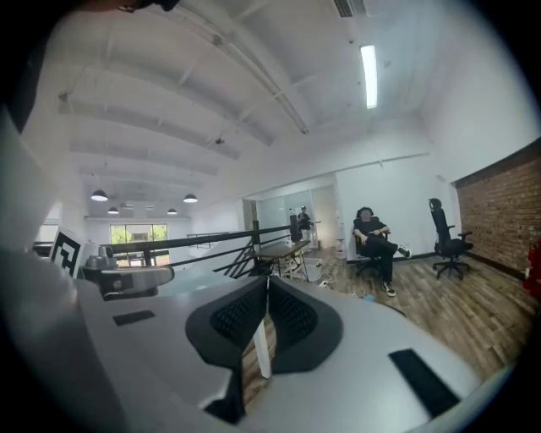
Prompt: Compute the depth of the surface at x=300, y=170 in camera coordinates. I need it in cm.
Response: 323.2 centimeters.

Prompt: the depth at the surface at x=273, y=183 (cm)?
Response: 373.4 centimeters.

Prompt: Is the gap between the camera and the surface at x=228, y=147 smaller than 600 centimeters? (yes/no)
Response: Yes.

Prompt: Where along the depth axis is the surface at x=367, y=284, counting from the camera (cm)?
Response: 151.0 centimeters.

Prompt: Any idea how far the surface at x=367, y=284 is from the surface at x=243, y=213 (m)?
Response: 4.332 meters.

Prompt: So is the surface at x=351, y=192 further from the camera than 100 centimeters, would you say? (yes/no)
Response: Yes.

